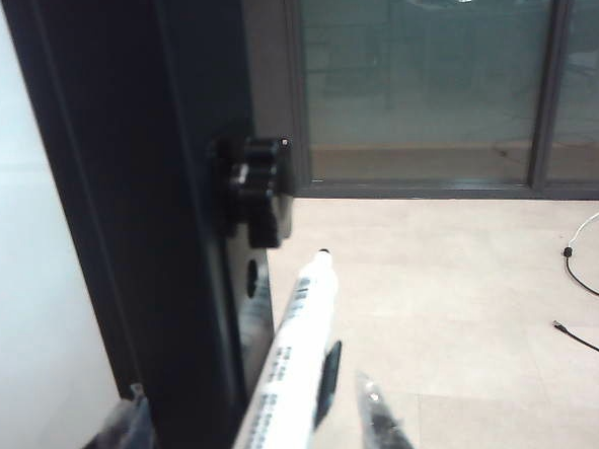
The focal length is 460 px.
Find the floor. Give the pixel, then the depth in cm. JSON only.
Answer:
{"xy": [454, 313], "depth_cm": 149.5}

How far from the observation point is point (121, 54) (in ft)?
0.233

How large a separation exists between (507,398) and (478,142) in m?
1.134

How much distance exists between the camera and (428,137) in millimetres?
1963

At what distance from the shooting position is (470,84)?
1850mm

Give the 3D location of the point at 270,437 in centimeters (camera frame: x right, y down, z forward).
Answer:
(-0.6, 4.5, 9.8)

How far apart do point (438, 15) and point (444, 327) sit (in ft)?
3.777

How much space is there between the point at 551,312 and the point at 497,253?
1.185 feet

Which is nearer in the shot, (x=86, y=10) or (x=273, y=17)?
(x=86, y=10)

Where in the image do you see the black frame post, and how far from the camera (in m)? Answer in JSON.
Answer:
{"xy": [141, 213], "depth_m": 0.084}

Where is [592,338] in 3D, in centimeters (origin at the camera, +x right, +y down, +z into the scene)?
(86.7, 33.6, 137.3)

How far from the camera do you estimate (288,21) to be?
178.1 cm

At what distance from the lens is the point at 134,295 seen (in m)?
0.093

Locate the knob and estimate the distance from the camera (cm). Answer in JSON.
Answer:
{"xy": [255, 186], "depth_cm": 9.0}

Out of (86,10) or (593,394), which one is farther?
(593,394)

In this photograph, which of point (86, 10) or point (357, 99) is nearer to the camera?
point (86, 10)

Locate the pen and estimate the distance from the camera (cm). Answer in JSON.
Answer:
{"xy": [290, 371], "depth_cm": 11.6}

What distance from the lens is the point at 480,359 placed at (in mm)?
1316

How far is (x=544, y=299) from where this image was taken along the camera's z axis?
60.81 inches

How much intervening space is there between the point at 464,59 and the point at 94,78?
1.963m

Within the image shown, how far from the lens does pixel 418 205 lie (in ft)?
7.139
